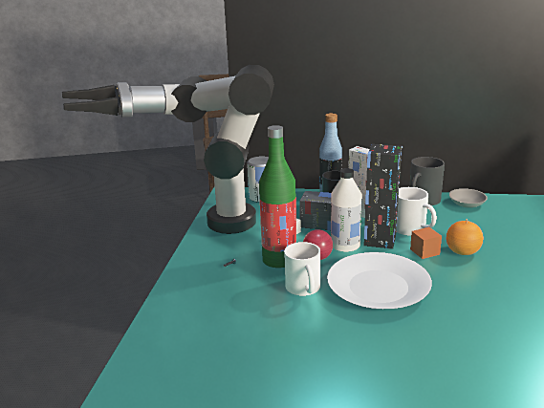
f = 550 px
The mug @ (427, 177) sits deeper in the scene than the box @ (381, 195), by 0.215 m.
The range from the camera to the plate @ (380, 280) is 1.107 m.
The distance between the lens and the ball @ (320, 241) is 1.161 m.
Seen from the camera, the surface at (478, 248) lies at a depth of 1.166 m.
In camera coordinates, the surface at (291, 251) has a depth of 1.104 m.
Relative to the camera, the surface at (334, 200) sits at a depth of 1.193 m.
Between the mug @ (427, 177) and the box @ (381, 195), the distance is 0.276 m.
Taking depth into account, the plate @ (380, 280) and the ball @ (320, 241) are 0.151 m apart.
